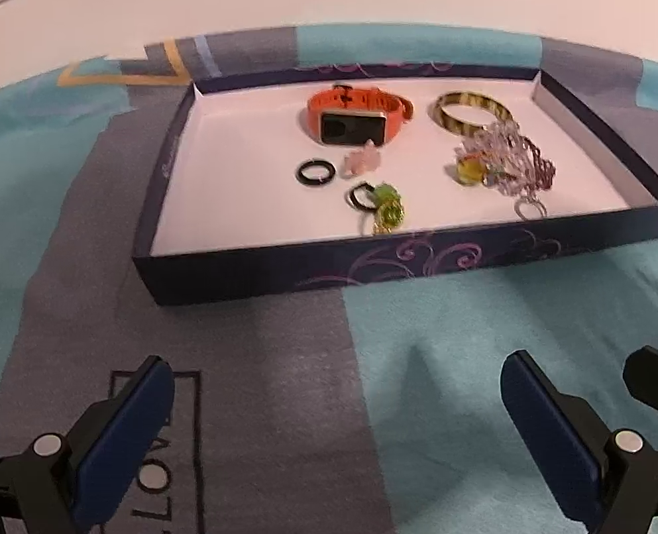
How far does the camera sit from point (653, 60) in mm? Number only.

354

From this vantage point, how far off is point (391, 191) in mm? Number only.

211

point (590, 14) further than 600 mm from cam
Return a boolean.

False

which one closer to camera, point (257, 119) or point (133, 218)?

point (133, 218)

Going by depth from the camera, is point (100, 130) the nearer one relative to point (383, 498)? Return a boolean.

False

What is the distance between point (100, 130) and point (590, 14), measured point to point in mm? Number only.

517

I need the actual distance from point (257, 119) to point (383, 498), not the on-screen one. (Unit: mm) Number only.

252

